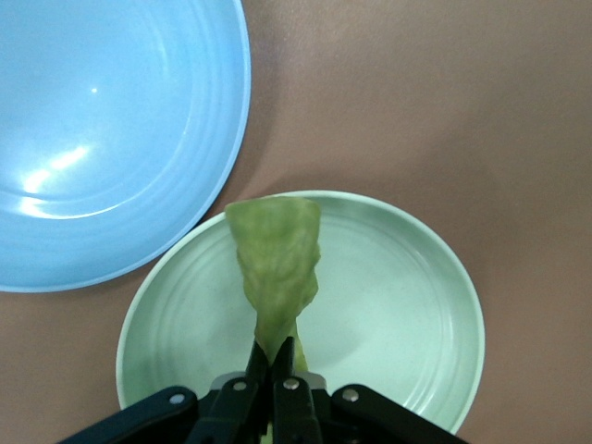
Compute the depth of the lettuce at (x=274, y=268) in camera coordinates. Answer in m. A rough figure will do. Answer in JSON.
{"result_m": 0.14}

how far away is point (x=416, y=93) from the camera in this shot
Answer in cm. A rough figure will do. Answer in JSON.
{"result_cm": 20}

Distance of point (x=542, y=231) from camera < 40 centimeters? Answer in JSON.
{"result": true}

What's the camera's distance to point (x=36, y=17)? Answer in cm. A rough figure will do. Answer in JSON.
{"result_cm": 16}

